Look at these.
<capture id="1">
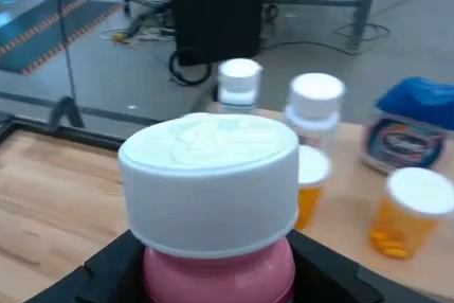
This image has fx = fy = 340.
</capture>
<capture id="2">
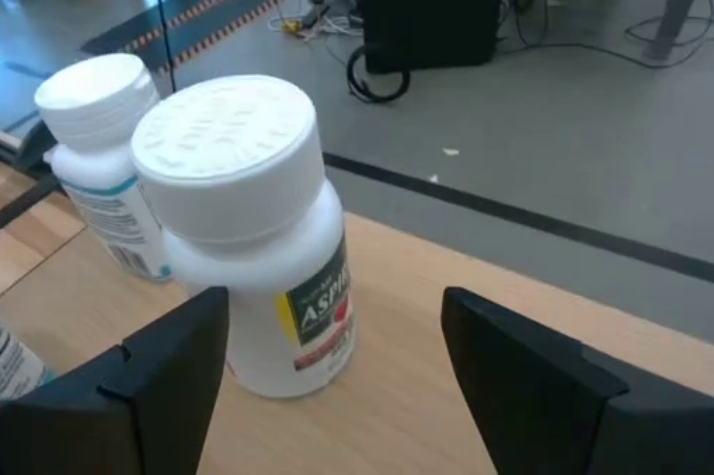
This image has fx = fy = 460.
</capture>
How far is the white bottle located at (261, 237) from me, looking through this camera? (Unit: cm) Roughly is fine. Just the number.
10
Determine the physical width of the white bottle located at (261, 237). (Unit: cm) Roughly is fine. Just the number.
5
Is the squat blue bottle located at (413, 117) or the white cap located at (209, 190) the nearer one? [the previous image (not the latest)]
white cap
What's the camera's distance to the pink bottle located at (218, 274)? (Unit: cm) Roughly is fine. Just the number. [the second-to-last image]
7
